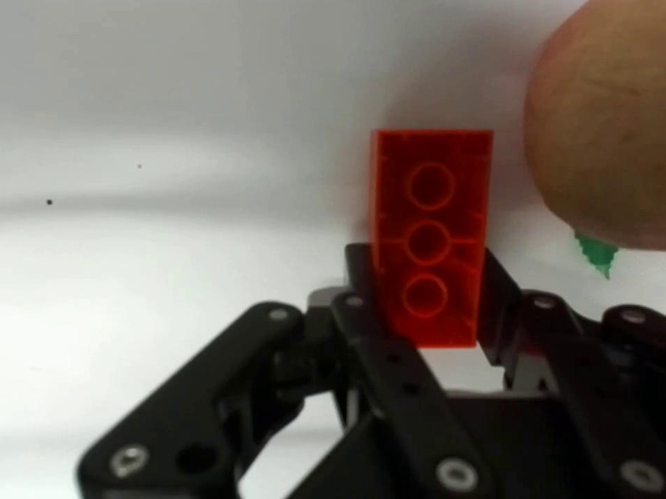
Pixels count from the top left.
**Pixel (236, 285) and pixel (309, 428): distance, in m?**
0.061 m

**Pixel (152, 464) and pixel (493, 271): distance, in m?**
0.107 m

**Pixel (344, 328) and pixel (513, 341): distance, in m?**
0.047 m

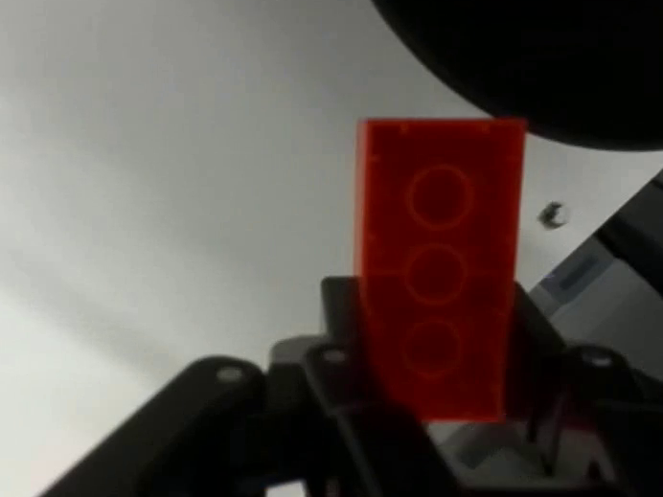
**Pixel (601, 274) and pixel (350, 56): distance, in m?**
0.793 m

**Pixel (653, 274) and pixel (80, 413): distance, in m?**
0.855 m

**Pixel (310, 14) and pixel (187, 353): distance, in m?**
0.122 m

